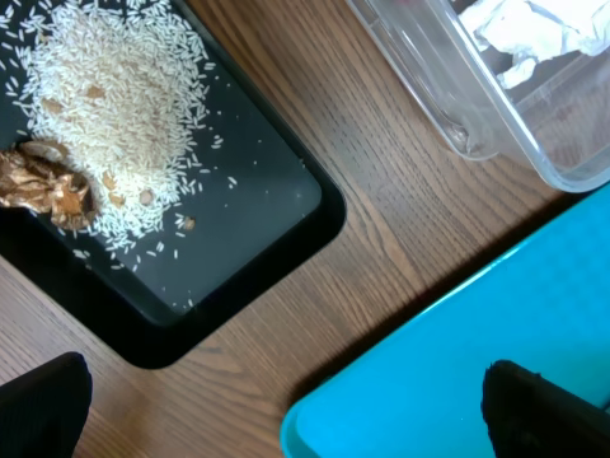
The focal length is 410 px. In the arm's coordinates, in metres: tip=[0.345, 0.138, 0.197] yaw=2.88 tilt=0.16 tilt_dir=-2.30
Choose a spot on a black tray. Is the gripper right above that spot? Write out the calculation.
Black tray: at (268, 222)
Where the gripper would land: (267, 189)
Offset right in the picture ≈ 0.000 m
Offset up in the picture ≈ -0.024 m
Picture right, in the arm's axes = (cos(yaw), sin(yaw)) = (cos(2.88), sin(2.88)) = (-0.966, 0.259)
Picture up, in the arm's axes = (-sin(yaw), cos(yaw)) = (-0.259, -0.966)
Move = offset right × picture right + offset up × picture up = 0.000 × (-0.966, 0.259) + (-0.024) × (-0.259, -0.966) = (0.006, 0.023) m
Target = tip + move = (0.345, 0.138) + (0.006, 0.023) = (0.351, 0.161) m
Length of the move = √(0.006² + 0.023²) = 0.024 m
Lined up (within 0.02 m)? 0.024 ≥ 0.02, so no
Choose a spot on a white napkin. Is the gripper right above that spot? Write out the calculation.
White napkin: at (536, 29)
Where the gripper would land: (267, 189)
Offset right in the picture ≈ 0.149 m
Offset up in the picture ≈ 0.099 m
Picture right, in the arm's axes = (cos(yaw), sin(yaw)) = (cos(2.88), sin(2.88)) = (-0.966, 0.259)
Picture up, in the arm's axes = (-sin(yaw), cos(yaw)) = (-0.259, -0.966)
Move = offset right × picture right + offset up × picture up = 0.149 × (-0.966, 0.259) + 0.099 × (-0.259, -0.966) = (-0.170, -0.057) m
Target = tip + move = (0.345, 0.138) + (-0.170, -0.057) = (0.175, 0.081) m
Length of the move = √((-0.170)² + (-0.057)²) = 0.179 m
Lined up (within 0.02 m)? 0.179 ≥ 0.02, so no
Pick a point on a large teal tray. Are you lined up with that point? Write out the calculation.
Large teal tray: at (576, 309)
Where the gripper would land: (267, 189)
Offset right in the picture ≈ 0.250 m
Offset up in the picture ≈ -0.100 m
Picture right, in the arm's axes = (cos(yaw), sin(yaw)) = (cos(2.88), sin(2.88)) = (-0.966, 0.259)
Picture up, in the arm's axes = (-sin(yaw), cos(yaw)) = (-0.259, -0.966)
Move = offset right × picture right + offset up × picture up = 0.250 × (-0.966, 0.259) + (-0.100) × (-0.259, -0.966) = (-0.216, 0.161) m
Target = tip + move = (0.345, 0.138) + (-0.216, 0.161) = (0.129, 0.299) m
Length of the move = √((-0.216)² + 0.161²) = 0.269 m
Lined up (within 0.02 m)? 0.269 ≥ 0.02, so no
